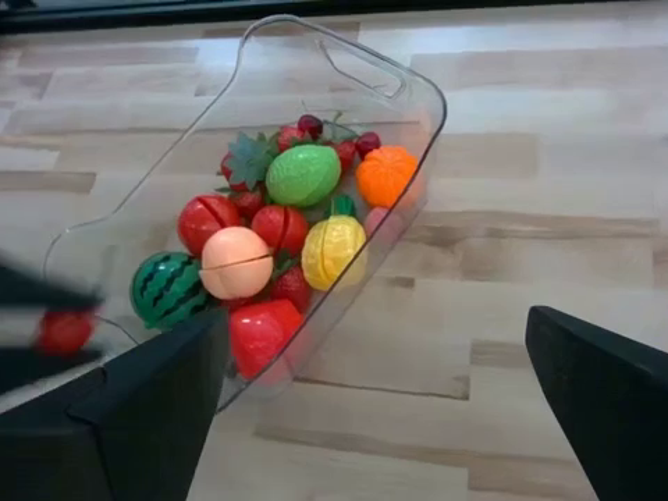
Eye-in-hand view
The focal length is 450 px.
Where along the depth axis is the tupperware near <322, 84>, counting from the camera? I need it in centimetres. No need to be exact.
roughly 44 centimetres
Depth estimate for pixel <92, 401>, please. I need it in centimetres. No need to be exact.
roughly 6 centimetres
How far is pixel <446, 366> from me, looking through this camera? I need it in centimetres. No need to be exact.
roughly 33 centimetres
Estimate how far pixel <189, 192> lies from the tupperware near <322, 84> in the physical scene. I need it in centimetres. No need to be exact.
roughly 16 centimetres
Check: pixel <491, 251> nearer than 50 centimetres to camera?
yep
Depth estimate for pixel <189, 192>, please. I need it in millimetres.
roughly 426 millimetres
